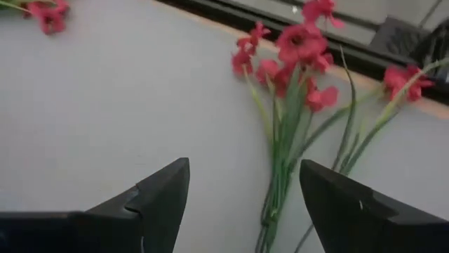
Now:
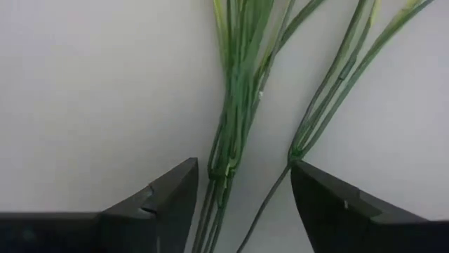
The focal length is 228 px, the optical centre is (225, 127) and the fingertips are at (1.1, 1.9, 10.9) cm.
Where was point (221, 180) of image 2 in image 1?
[269, 225]
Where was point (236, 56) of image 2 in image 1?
[278, 153]
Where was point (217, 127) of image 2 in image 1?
[265, 196]
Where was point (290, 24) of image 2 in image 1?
[306, 143]
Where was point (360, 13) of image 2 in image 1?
[350, 131]
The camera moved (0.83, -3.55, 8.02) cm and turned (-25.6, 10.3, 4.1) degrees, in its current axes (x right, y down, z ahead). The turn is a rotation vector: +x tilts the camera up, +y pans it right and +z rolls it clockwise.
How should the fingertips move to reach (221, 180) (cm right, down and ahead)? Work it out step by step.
In image 1: (269, 225)
Lens distortion: small
Without the rotation = (269, 225) rotated by (25.6, -10.3, -4.1) degrees = (228, 115)
Parallax in y = 115 - 180 = -65 px
Pixels from centre = 115 - 127 = -12 px
Depth = (focal length * move down - pixels from centre * move ahead) / parallax = (228 * (-3.55) - (-12) * 8.02) / (-65) = (-809.4 - (-96.24)) / (-65) = -713.16 / (-65) = 11.0 cm
Right of the camera = (x - centre x) * depth / focal length = (221 - 225) * 11.0 / 228 = -0.2 cm
Down from the camera = (y - centre y) * depth / focal length = (180 - 127) * 11.0 / 228 = 2.6 cm
From the fingertips = (right, down, depth) - fingertips = (-0.2, 2.6, 11.0) - (1.1, 1.9, 10.9) = (-1.3, 0.7, 0.1) cm
Between the fingers? yes
